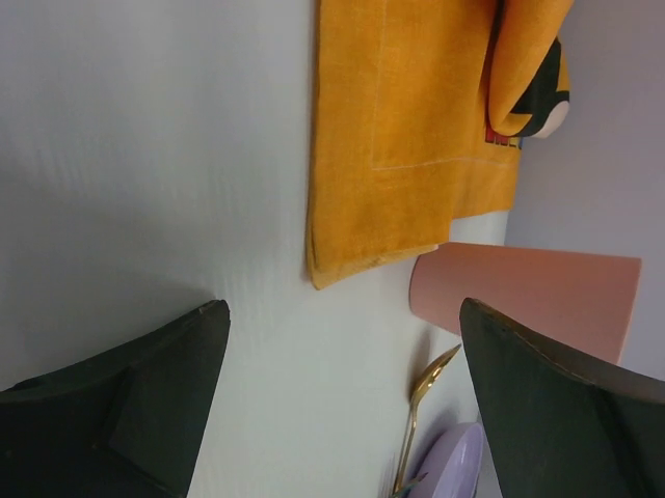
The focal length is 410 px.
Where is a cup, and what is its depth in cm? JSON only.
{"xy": [530, 296], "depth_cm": 22.0}
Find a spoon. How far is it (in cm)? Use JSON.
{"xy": [423, 388], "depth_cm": 32.6}
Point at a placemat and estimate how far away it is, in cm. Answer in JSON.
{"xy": [416, 135], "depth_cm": 22.2}
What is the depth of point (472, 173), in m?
0.328
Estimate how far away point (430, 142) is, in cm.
23.2
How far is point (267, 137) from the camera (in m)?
0.147
